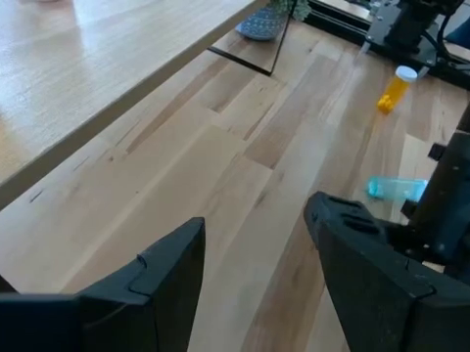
**Gripper-to-white cap at pixel <405, 72> alignment offset, please.
[A] left 8.2 in and up 1.8 in
[B] left 8.2 in and down 1.8 in
[C] right 8.2 in and up 1.8 in
[D] right 8.2 in and down 1.8 in**
C

**What forward advance puts the fingertips level with the white cap at pixel <405, 72>?
[A] 20.8 in
[B] 32.1 in
[C] 13.5 in**
C

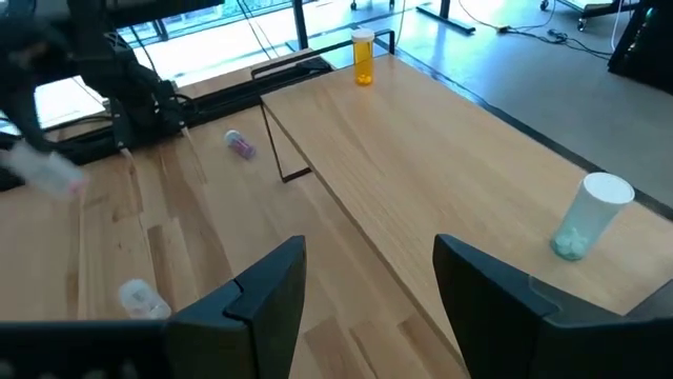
**What forward advance puts the fingertips level with the orange medicine bottle at pixel <363, 35>?
[A] 25.8 in
[B] 13.0 in**
B

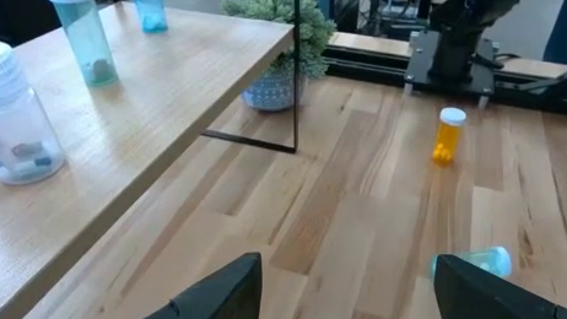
**What forward advance puts the fingertips level with the orange bottle at pixel <453, 115>?
[A] 13.4 in
[B] 7.2 in
[C] 24.8 in**
A

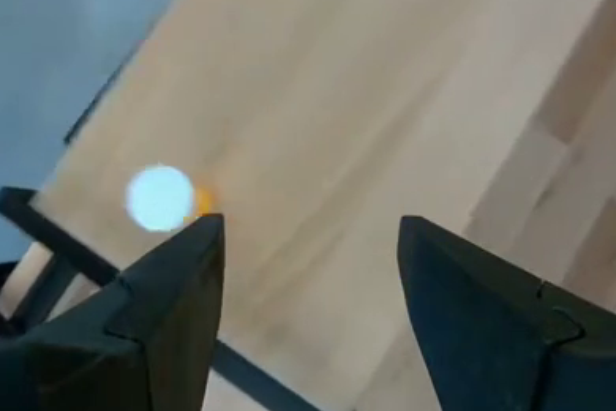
**What forward advance puts the fingertips level with the white cap at pixel <161, 192>?
[A] 3.6 in
[B] 2.0 in**
A

